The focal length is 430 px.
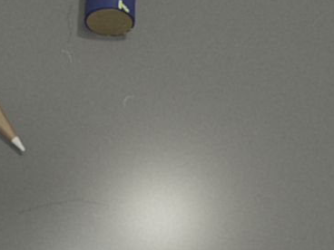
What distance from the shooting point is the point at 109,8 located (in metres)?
0.149

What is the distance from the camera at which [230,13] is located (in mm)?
182

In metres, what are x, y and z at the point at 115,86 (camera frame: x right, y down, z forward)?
(-0.019, -0.014, 0.159)

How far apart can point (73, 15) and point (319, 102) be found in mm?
102

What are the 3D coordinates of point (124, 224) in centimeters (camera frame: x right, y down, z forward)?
(-1.4, 3.3, 14.3)

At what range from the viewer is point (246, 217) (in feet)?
0.504

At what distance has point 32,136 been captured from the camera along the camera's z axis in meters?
0.146

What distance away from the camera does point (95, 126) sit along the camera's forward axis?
152 mm

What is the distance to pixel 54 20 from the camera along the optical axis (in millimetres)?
163

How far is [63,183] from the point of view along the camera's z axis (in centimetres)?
14.3

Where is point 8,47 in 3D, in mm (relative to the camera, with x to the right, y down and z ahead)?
(-58, -28, 155)

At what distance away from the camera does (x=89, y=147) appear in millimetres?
149

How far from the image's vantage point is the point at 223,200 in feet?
0.505

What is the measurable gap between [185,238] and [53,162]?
0.171 feet
